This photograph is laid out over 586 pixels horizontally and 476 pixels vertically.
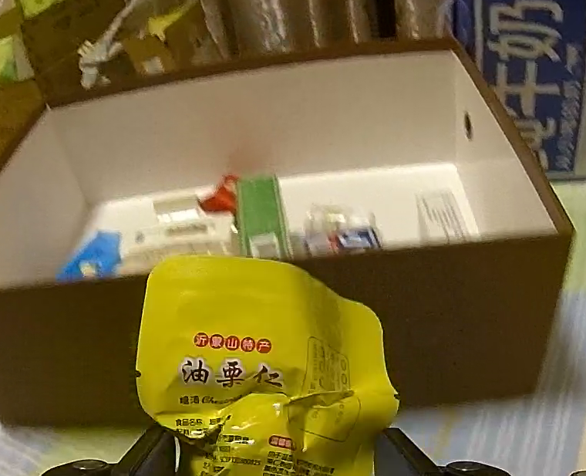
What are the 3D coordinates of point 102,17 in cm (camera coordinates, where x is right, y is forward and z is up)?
(-44.7, 125.8, 53.6)

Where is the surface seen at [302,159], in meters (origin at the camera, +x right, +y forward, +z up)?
(0.008, 0.489, 0.067)

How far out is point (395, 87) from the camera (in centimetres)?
44.4

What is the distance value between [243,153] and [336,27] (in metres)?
1.17

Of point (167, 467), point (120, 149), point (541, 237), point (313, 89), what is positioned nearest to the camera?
point (167, 467)

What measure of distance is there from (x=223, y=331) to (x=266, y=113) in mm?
351

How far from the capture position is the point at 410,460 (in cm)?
10.6

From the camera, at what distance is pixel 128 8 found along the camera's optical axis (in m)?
1.16

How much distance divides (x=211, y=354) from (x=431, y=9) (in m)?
1.45

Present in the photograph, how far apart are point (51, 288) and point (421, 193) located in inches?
12.09

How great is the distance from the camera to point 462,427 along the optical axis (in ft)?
0.96

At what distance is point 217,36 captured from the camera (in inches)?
67.48

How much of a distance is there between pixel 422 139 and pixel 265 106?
0.13m

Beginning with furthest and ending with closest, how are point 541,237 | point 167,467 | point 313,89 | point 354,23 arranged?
1. point 354,23
2. point 313,89
3. point 541,237
4. point 167,467

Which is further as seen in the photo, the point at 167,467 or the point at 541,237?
the point at 541,237

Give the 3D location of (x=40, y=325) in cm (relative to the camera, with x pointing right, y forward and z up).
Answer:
(-12.7, 26.8, -4.2)

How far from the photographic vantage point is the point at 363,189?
476 millimetres

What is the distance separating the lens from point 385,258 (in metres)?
0.24

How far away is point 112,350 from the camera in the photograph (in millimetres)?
278

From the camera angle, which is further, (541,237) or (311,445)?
(541,237)

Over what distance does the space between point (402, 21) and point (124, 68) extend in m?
0.73

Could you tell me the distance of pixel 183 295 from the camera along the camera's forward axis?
137 millimetres
